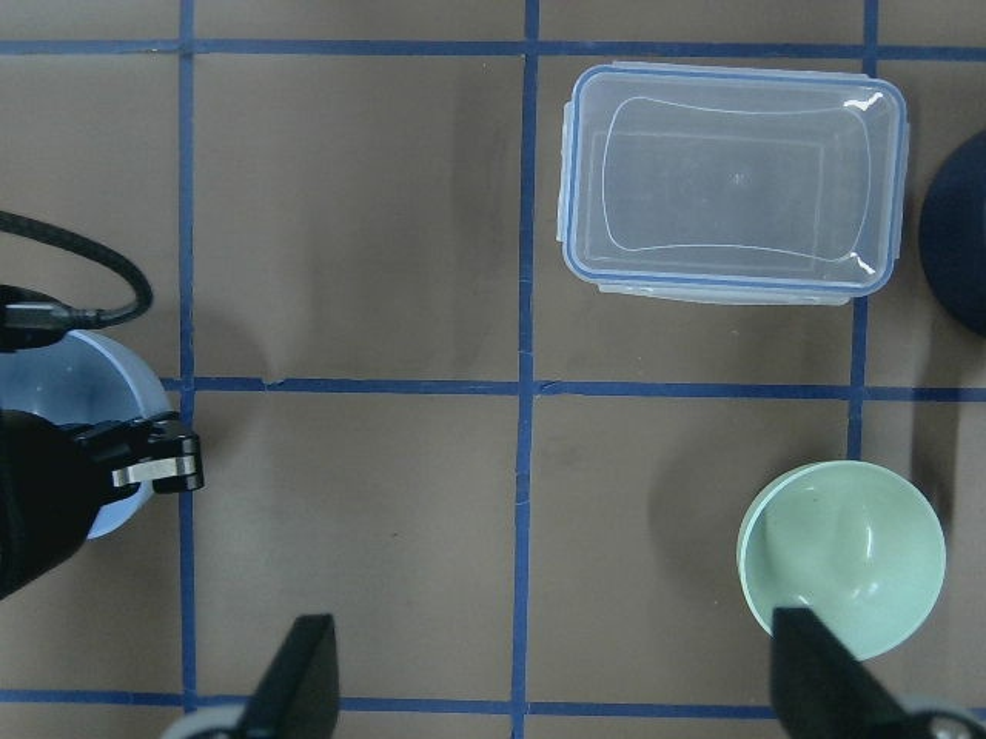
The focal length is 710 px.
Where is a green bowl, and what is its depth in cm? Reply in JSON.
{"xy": [840, 538], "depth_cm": 51.5}
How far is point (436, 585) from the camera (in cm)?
52.5
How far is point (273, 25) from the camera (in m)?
0.50
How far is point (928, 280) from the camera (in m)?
0.50
